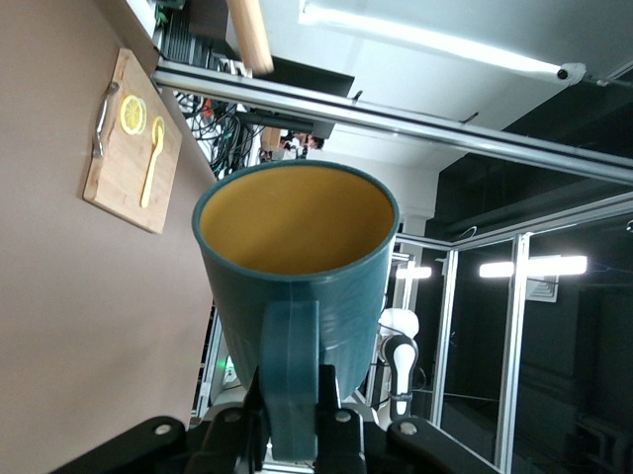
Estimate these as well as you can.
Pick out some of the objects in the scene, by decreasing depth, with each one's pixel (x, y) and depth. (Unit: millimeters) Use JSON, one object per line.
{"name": "yellow spoon", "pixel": [158, 124], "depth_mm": 731}
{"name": "lemon slice", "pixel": [133, 110], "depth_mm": 607}
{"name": "wooden cutting board", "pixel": [115, 182], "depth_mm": 599}

